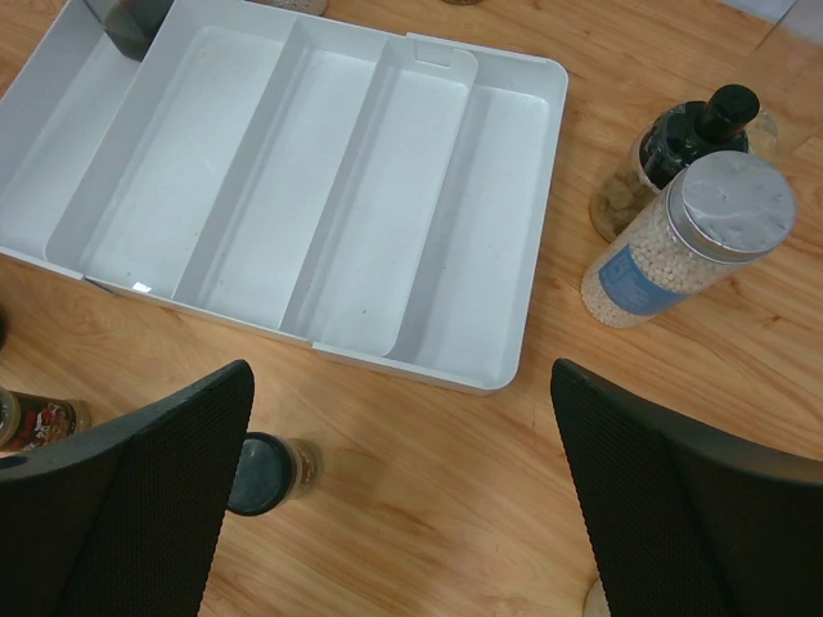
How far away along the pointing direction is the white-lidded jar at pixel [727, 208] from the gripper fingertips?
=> 11.1 cm
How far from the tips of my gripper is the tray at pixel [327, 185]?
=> 29.0 cm
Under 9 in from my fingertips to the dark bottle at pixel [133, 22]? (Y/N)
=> N
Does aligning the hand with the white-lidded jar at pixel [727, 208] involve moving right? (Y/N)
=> Y
